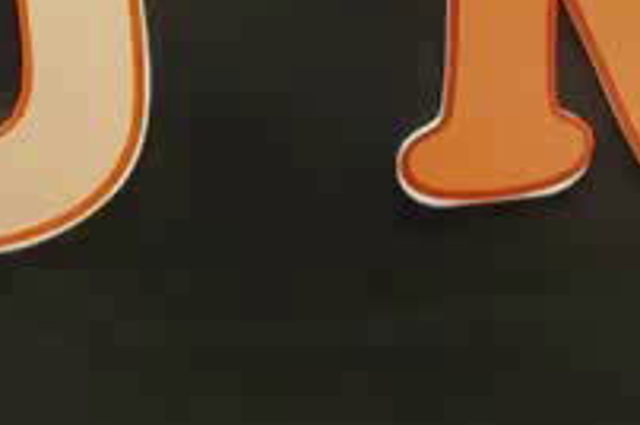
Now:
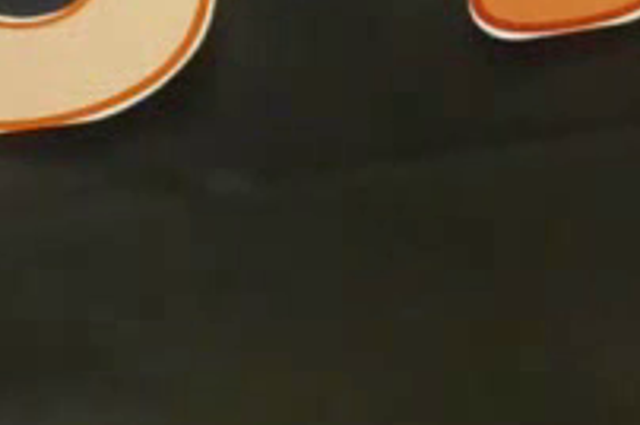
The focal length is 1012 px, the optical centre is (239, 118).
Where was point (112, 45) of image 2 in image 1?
[28, 178]
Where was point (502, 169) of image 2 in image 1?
[405, 325]
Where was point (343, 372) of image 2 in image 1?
out of view
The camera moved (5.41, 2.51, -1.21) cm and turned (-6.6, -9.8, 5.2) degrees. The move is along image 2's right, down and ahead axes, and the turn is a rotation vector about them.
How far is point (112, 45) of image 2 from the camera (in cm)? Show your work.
Match in image 1: (28, 178)
Lens distortion: too large to triangulate
Depth ≈ 60.2 cm
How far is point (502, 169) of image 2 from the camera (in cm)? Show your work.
Match in image 1: (405, 325)
Lens distortion: too large to triangulate
Depth ≈ 59.7 cm
